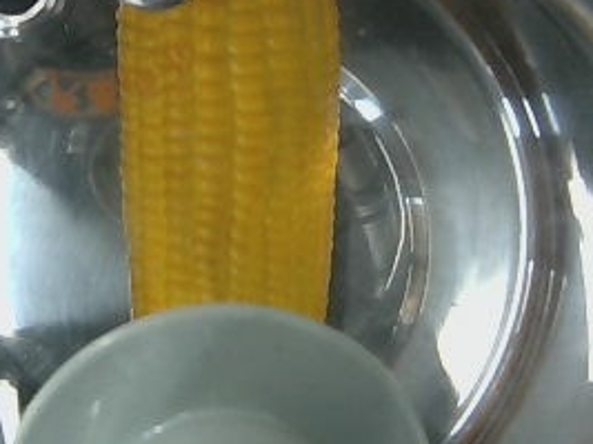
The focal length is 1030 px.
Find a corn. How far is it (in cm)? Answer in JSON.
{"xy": [229, 76], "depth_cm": 21.5}
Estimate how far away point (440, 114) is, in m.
0.254
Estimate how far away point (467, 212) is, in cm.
26.4
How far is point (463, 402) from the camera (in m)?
0.269
